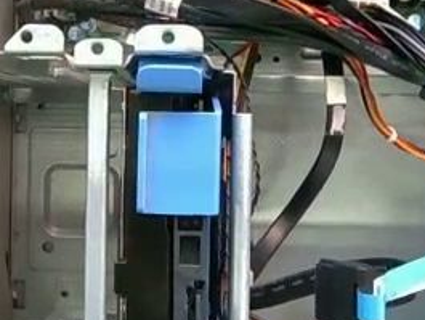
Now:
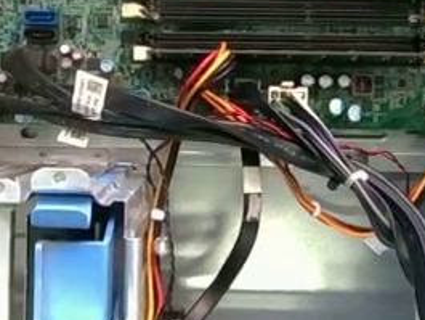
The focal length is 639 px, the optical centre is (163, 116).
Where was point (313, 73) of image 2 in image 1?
out of view
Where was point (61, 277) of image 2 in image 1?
[168, 150]
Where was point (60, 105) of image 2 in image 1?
[131, 2]
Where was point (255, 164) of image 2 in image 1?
[339, 74]
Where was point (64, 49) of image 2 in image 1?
out of view
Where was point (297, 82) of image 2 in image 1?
out of view
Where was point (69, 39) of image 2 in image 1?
out of view
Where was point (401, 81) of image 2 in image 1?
out of view
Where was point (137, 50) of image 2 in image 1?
out of view
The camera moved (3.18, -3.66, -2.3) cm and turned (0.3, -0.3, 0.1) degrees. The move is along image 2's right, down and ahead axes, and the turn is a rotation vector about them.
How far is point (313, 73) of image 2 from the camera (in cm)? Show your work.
In image 1: out of view, so can't triangulate
Estimated depth ≈ 31.9 cm
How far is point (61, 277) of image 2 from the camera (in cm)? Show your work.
In image 1: (168, 150)
Lens distortion: small
Corrected for the turn = (168, 150) rotated by (-0.3, 0.3, -0.1) degrees = (171, 153)
Disparity in y = 153 - 277 = -124 px
Pixels from centre = 153 - 116 = 37 px
Depth = (focal length * move down - pixels from centre * move ahead) / disparity = (639 * (-3.66) - 37 * (-2.3)) / (-124) = (-2338.74 - (-85.1)) / (-124) = -2253.64 / (-124) = 18.2 cm
